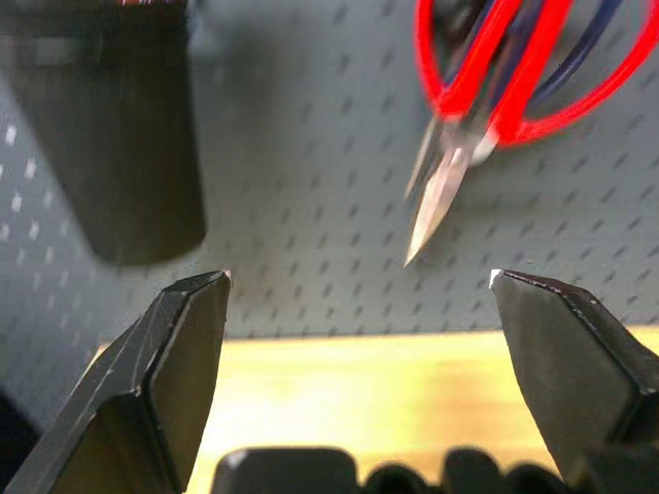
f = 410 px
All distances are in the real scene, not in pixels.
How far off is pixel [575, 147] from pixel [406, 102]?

3.9 inches

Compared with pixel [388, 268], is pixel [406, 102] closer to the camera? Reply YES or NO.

YES

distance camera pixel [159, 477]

2.6 inches

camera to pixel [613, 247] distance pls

10.4 inches

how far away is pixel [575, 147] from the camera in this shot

8.8 inches

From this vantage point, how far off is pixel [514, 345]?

3.8 inches

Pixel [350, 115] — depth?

8.7 inches

